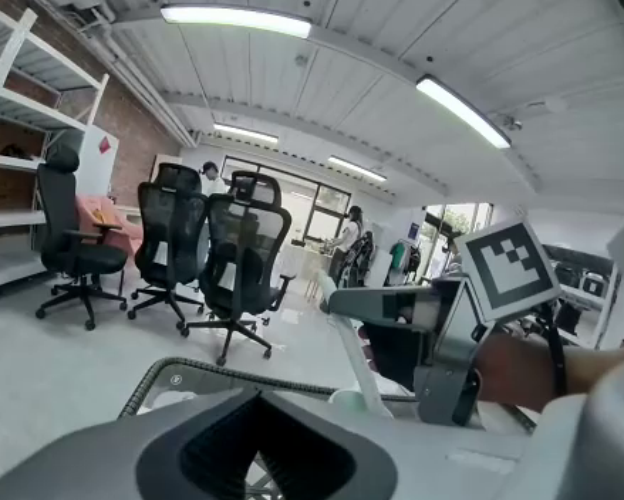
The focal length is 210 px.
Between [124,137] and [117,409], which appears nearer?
[117,409]

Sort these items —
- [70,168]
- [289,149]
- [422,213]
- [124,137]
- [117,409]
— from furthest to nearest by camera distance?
[422,213]
[289,149]
[124,137]
[70,168]
[117,409]

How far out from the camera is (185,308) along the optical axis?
1616 millimetres

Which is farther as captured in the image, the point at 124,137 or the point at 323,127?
the point at 323,127

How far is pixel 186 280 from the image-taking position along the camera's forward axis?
1331 mm

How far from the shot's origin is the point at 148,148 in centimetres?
312.0

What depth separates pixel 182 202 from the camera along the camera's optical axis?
1.180 m

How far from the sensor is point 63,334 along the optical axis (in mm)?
661

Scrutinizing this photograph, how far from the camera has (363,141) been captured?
3.795 m

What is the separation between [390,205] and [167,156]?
16.868 ft

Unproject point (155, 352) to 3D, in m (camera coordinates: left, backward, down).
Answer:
(0.915, -0.960, 0.608)

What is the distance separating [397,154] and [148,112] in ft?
14.393

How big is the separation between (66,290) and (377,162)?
4705 mm

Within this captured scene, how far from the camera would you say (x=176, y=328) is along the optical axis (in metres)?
1.292

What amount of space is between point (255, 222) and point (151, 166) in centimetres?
385.2

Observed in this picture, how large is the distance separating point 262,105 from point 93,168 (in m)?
2.754

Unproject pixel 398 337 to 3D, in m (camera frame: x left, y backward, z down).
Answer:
(-0.087, -0.199, 0.081)

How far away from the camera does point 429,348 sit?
0.181 m

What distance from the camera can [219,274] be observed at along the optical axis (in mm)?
1177

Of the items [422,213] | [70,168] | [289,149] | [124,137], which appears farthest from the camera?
[422,213]

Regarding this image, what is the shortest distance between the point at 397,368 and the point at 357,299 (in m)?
0.086

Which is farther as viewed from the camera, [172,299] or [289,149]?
[289,149]

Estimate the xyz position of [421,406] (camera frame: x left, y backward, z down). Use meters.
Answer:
(-0.098, -0.148, 0.123)
